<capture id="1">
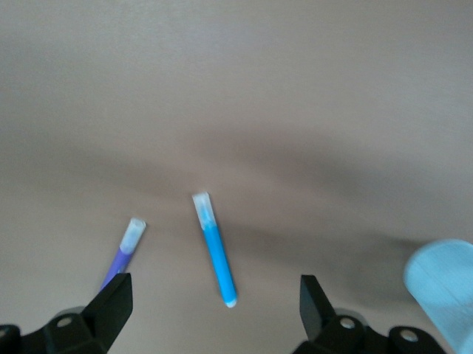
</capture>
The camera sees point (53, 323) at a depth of 103 mm.
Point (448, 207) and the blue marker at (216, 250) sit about 233 mm from each other.
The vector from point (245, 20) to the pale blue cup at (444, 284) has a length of 286 mm.
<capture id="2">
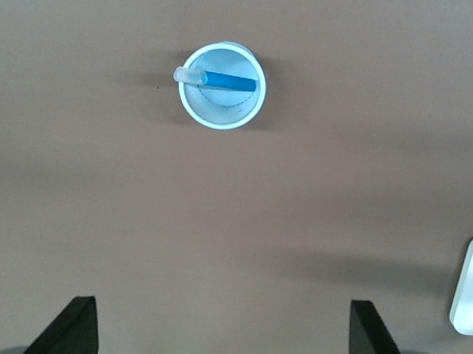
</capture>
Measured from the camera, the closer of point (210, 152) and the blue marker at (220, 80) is the blue marker at (220, 80).
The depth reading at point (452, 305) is 635 mm.
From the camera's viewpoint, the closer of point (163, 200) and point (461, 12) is point (461, 12).
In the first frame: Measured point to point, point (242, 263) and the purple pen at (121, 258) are 128 mm apart.
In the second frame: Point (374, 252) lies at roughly 613 mm from the camera.
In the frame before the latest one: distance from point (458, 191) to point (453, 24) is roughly 149 mm
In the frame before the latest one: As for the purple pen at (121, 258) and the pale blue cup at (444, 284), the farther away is the purple pen.
